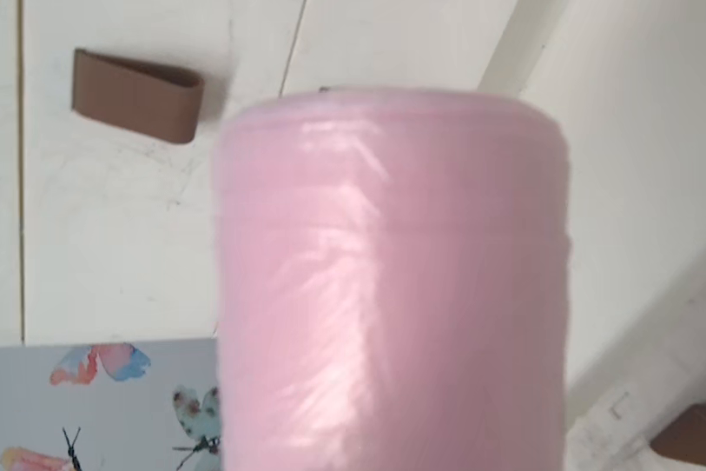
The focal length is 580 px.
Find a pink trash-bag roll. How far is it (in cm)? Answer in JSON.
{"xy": [393, 248], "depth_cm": 6.2}
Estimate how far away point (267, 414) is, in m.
0.067
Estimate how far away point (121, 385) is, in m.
0.740
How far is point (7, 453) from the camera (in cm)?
65.2
